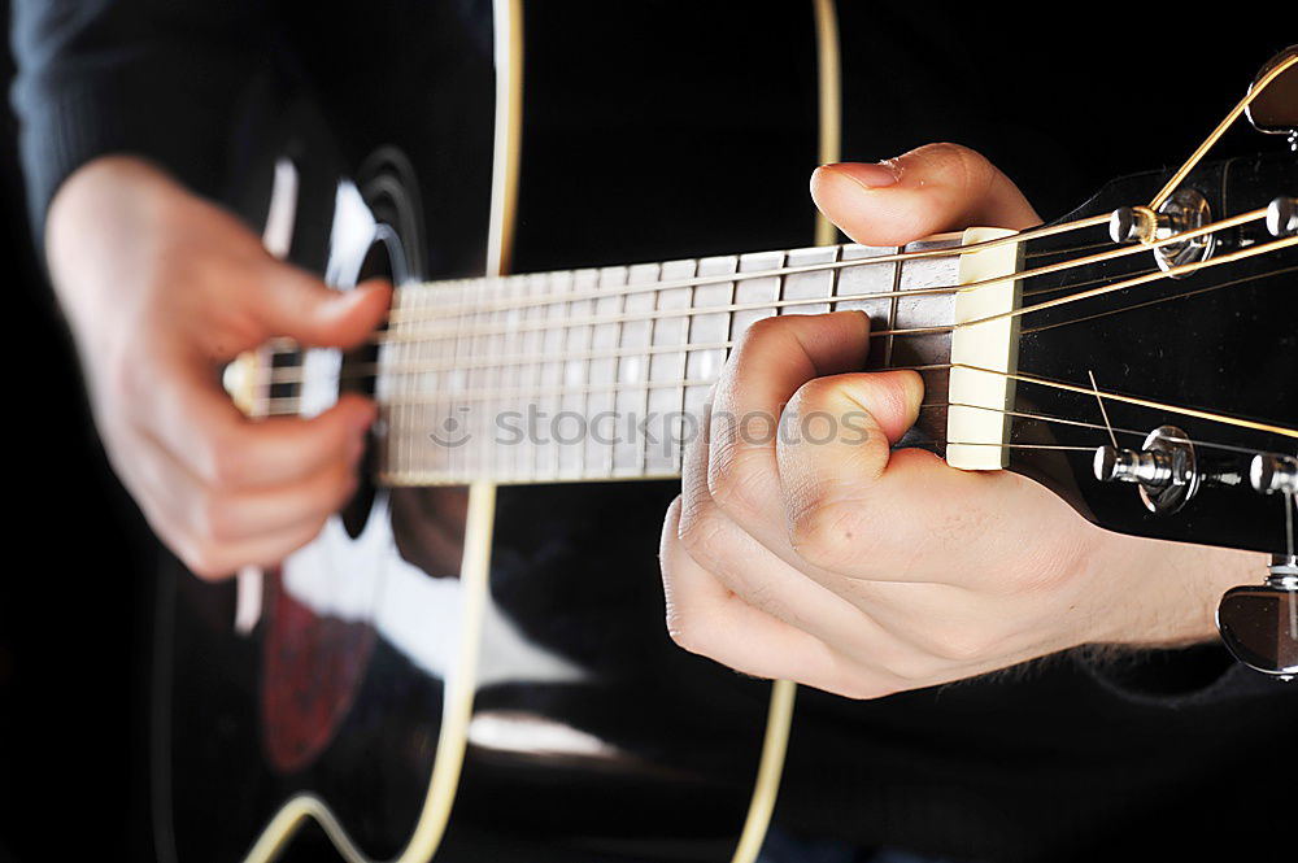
How far into the scene is the guitar neck, counting from the camera, in cm? Use a full sentence.
Answer: The camera depth at the guitar neck is 54.2 cm.
